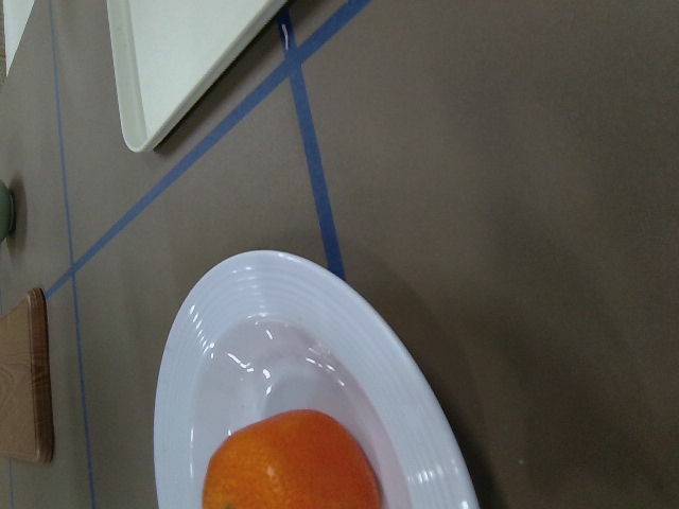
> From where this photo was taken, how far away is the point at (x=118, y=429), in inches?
It's about 17.4 in away.
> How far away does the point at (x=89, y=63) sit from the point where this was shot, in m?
About 0.495 m from the camera.
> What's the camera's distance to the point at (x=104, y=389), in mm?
Its depth is about 467 mm.
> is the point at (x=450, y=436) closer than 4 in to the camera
No
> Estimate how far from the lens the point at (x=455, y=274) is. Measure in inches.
Looks like 7.4 in.
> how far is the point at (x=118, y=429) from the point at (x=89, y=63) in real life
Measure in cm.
Somewhere around 36.0 cm.
